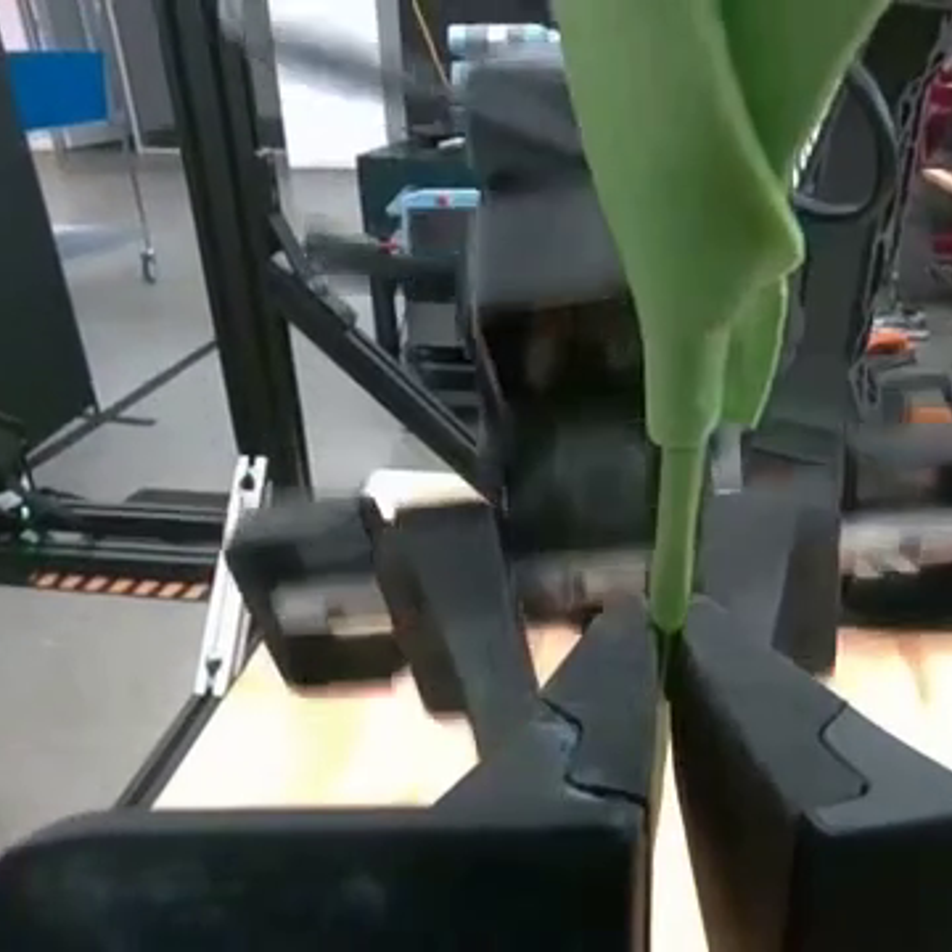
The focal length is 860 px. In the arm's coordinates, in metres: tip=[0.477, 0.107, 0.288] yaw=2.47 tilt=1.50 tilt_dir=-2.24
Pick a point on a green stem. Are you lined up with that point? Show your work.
Green stem: pixel (667, 588)
Where the gripper would land, going straight down: (669, 625)
Gap right in the picture ≈ -0.001 m
Gap up in the picture ≈ -0.007 m, ignoring height (the point only appears above the landing spot because of the viewpoint)
Picture right, in the arm's axes = (cos(yaw), sin(yaw)) = (cos(2.47), sin(2.47)) = (-0.783, 0.622)
Picture up, in the arm's axes = (-sin(yaw), cos(yaw)) = (-0.622, -0.783)
Move = gap right × picture right + gap up × picture up = -0.001 × (-0.783, 0.622) + (-0.007) × (-0.622, -0.783) = (0.005, 0.005) m
Goal = tip + move = (0.477, 0.107) + (0.005, 0.005) = (0.482, 0.112) m
Length of the move = √(0.005² + 0.005²) = 0.007 m
Lined up (within 0.02 m)? 0.007 < 0.02, so yes
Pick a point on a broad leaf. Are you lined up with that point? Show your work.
Broad leaf: pixel (702, 159)
Where the gripper would land, going straight down: (669, 625)
Gap right in the picture ≈ 0.001 m
Gap up in the picture ≈ -0.007 m, ignoring height (the point only appears above the landing spot because of the viewpoint)
Picture right, in the arm's axes = (cos(yaw), sin(yaw)) = (cos(2.47), sin(2.47)) = (-0.783, 0.622)
Picture up, in the arm's axes = (-sin(yaw), cos(yaw)) = (-0.622, -0.783)
Move = gap right × picture right + gap up × picture up = 0.001 × (-0.783, 0.622) + (-0.007) × (-0.622, -0.783) = (0.004, 0.006) m
Goal = tip + move = (0.477, 0.107) + (0.004, 0.006) = (0.481, 0.113) m
Length of the move = √(0.004² + 0.006²) = 0.007 m
Lined up (within 0.02 m)? 0.007 < 0.02, so yes
